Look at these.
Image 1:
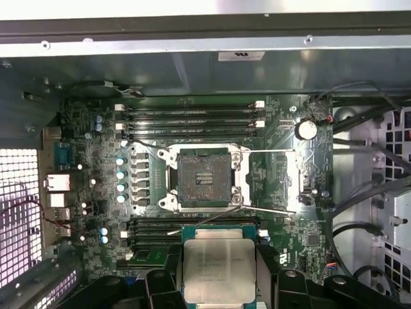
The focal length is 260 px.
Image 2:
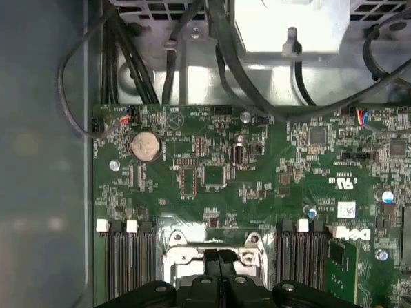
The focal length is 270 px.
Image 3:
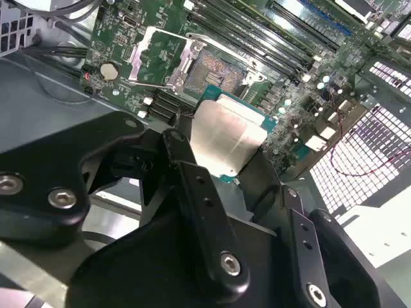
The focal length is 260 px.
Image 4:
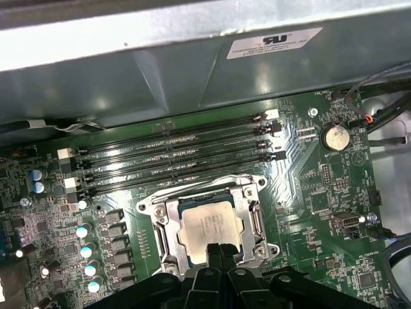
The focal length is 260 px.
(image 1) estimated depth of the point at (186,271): 154 mm
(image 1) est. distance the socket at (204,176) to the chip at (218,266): 134 mm
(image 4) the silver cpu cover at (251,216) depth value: 195 mm
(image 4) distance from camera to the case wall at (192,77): 112 mm
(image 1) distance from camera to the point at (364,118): 285 mm
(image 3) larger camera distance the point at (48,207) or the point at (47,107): the point at (47,107)
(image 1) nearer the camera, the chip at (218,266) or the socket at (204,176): the chip
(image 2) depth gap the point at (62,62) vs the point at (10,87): 40 mm
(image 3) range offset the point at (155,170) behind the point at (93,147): 25 mm
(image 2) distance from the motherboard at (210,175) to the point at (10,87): 128 mm
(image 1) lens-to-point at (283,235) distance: 285 mm
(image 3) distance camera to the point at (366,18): 203 mm
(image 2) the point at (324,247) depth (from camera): 193 mm
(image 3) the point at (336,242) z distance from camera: 98 mm
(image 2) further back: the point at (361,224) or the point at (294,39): the point at (361,224)
